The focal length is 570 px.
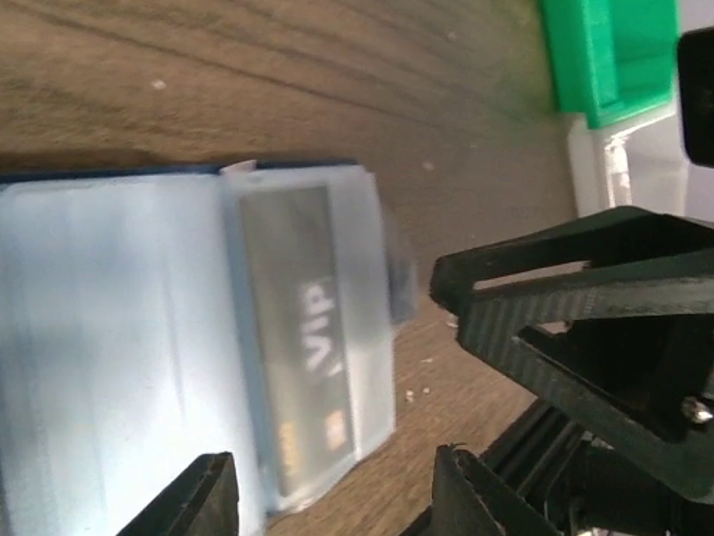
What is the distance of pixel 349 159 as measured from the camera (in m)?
0.21

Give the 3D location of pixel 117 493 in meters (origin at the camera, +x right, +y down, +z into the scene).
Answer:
(-0.052, 0.049, 0.118)

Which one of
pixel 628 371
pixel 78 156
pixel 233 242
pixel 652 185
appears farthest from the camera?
pixel 652 185

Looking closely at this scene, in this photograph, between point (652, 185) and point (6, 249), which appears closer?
point (6, 249)

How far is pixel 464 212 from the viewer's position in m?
0.30

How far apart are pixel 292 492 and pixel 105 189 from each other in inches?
3.85

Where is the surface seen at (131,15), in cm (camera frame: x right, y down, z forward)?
(-5.4, -6.1, 13.4)

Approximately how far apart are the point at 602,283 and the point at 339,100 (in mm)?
114

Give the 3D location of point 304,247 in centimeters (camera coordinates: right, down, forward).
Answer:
(-1.6, -0.6, 16.7)

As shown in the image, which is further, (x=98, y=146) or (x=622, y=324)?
(x=622, y=324)

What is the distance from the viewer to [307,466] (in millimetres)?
163

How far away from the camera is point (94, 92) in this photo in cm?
12.5

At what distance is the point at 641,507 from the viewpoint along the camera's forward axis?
408mm

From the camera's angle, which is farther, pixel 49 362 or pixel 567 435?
pixel 567 435

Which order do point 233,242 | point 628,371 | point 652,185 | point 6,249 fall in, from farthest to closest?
point 652,185
point 628,371
point 233,242
point 6,249

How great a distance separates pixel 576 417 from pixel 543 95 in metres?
0.34

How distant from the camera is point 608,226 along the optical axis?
185 millimetres

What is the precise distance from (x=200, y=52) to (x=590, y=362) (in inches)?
5.50

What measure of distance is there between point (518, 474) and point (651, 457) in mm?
240

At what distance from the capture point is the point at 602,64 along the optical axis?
42.9 cm

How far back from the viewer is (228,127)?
0.16 meters

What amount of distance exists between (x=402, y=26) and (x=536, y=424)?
288 millimetres

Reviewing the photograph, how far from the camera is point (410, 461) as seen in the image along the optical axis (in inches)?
9.68
